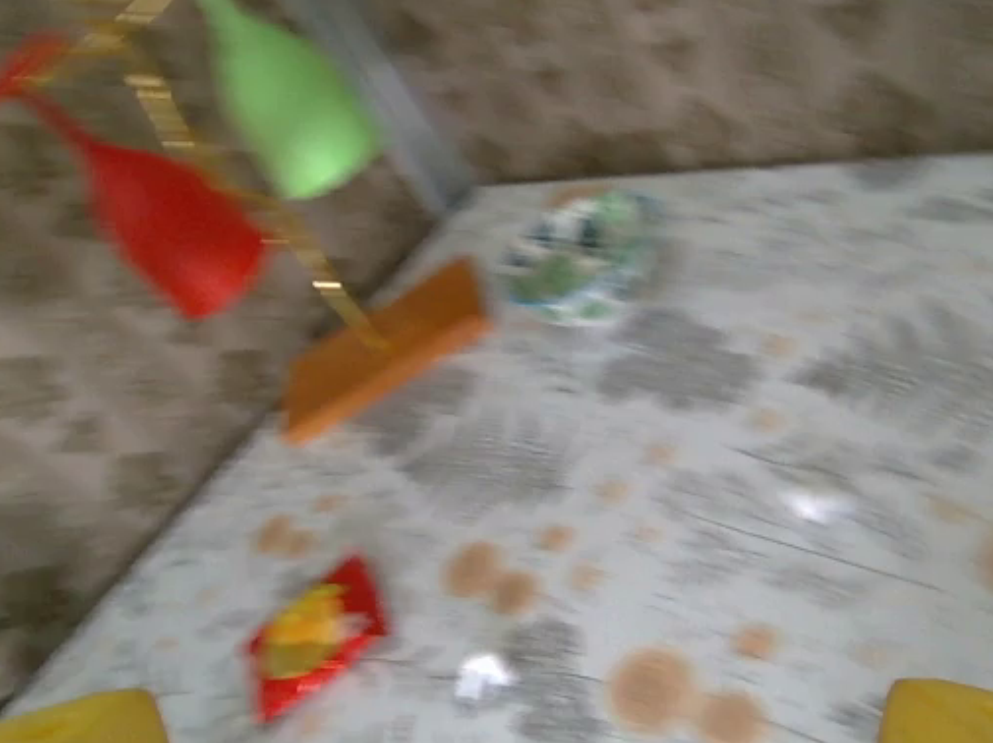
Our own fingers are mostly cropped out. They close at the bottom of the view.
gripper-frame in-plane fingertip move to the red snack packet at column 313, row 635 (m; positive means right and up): [-0.12, -0.25]
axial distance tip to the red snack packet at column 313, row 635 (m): 0.31
